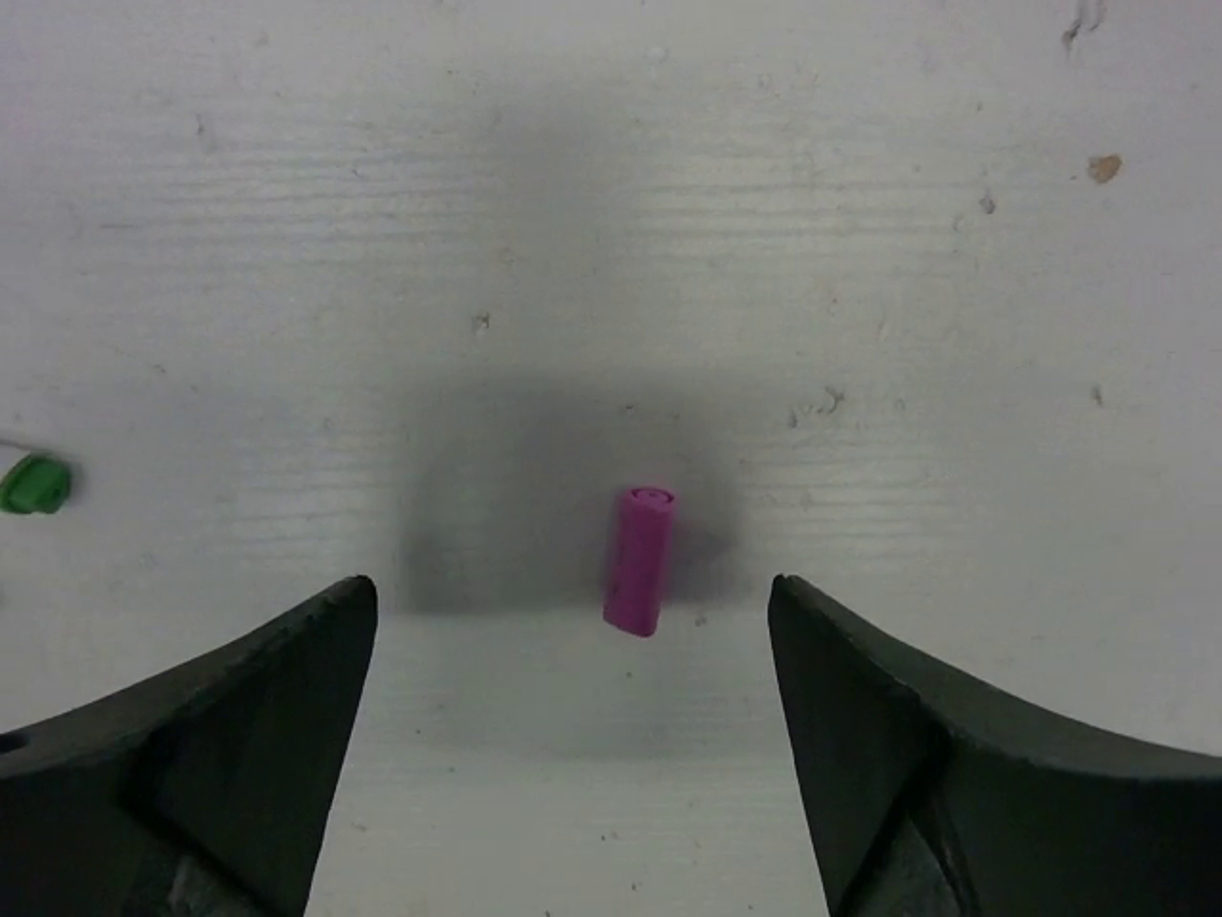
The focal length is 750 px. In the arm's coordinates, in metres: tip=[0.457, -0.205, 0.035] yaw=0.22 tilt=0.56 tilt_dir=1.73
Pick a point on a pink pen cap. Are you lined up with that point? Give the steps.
Pink pen cap: at (642, 558)
Spot straight below the gripper: (581, 552)
Gap right in the picture ≈ 0.013 m
Gap up in the picture ≈ 0.001 m
Picture right, in the arm's axes = (cos(yaw), sin(yaw)) = (cos(0.22), sin(0.22)) = (0.976, 0.218)
Picture up, in the arm's axes = (-sin(yaw), cos(yaw)) = (-0.218, 0.976)
Move = gap right × picture right + gap up × picture up = 0.013 × (0.976, 0.218) + 0.001 × (-0.218, 0.976) = (0.012, 0.004) m
Goal = tip + move = (0.457, -0.205) + (0.012, 0.004) = (0.469, -0.201) m
Distance to move = √(0.012² + 0.004²) = 0.013 m
Lined up (within 0.02 m)? 0.013 < 0.02, so yes
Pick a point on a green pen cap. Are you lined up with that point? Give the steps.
Green pen cap: at (33, 482)
Spot straight below the gripper: (581, 552)
Gap right in the picture ≈ -0.109 m
Gap up in the picture ≈ 0.019 m
Picture right, in the arm's axes = (cos(yaw), sin(yaw)) = (cos(0.22), sin(0.22)) = (0.976, 0.218)
Picture up, in the arm's axes = (-sin(yaw), cos(yaw)) = (-0.218, 0.976)
Move = gap right × picture right + gap up × picture up = -0.109 × (0.976, 0.218) + 0.019 × (-0.218, 0.976) = (-0.111, -0.005) m
Goal = tip + move = (0.457, -0.205) + (-0.111, -0.005) = (0.346, -0.210) m
Distance to move = √((-0.111)² + (-0.005)²) = 0.111 m
Lined up (within 0.02 m)? 0.111 ≥ 0.02, so no
